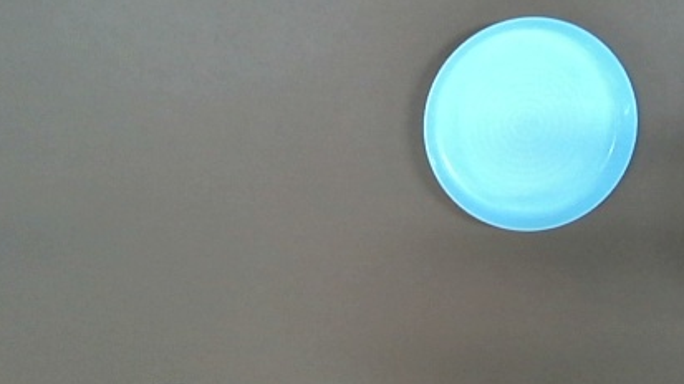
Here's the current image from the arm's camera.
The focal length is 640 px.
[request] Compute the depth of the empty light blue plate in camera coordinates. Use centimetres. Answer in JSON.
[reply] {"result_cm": 56.9}
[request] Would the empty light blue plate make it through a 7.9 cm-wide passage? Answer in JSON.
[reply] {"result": false}
